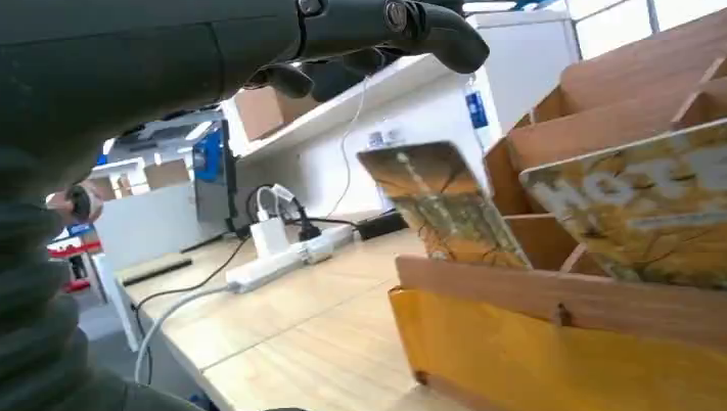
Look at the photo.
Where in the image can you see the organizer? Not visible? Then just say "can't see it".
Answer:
column 649, row 323
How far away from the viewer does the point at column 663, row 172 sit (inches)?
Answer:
3.3
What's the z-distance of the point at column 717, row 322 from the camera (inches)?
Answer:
3.9
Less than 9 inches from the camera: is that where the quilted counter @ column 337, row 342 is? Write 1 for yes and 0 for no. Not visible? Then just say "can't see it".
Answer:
can't see it
